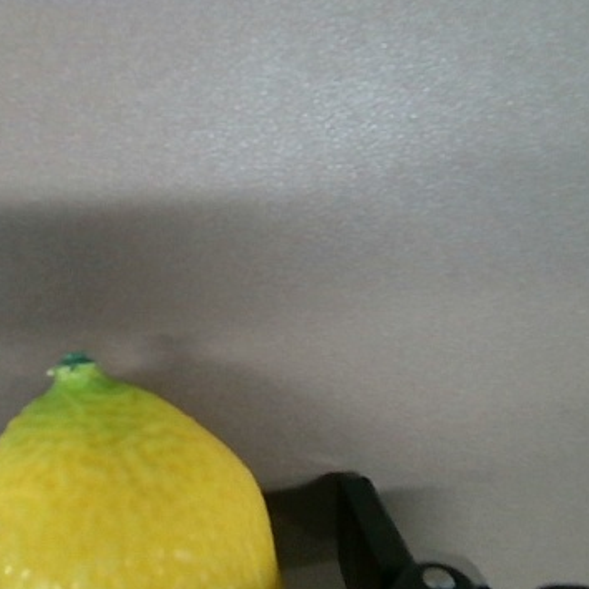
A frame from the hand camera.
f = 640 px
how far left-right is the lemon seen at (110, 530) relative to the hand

Left by 0.4 centimeters

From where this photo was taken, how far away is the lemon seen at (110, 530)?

Roughly 10.0 centimeters

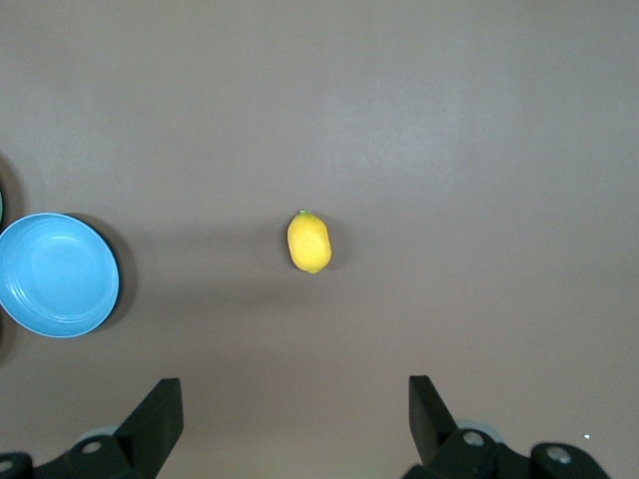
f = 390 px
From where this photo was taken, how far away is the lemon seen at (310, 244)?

Roughly 54.1 centimeters

